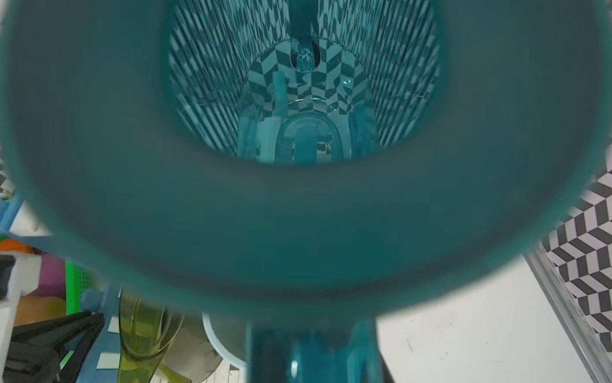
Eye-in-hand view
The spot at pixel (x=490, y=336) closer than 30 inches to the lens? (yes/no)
yes
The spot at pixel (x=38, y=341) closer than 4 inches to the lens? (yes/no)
no
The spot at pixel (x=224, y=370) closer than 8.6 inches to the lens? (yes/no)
no
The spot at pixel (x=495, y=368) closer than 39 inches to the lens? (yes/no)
yes
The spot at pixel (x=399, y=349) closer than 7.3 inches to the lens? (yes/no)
no
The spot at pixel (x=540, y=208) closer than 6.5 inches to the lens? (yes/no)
yes
